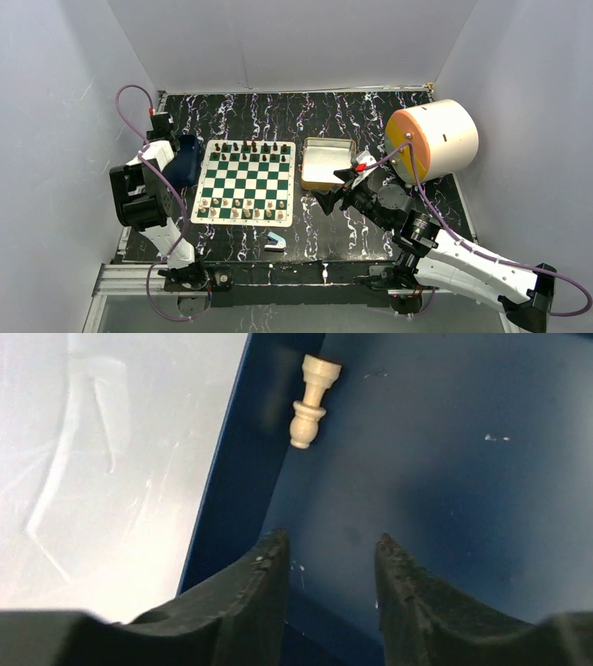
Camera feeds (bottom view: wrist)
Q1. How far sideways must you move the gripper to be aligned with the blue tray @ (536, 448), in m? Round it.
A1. Right 0.08 m

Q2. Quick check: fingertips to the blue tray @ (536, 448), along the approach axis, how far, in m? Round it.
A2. ~0.04 m

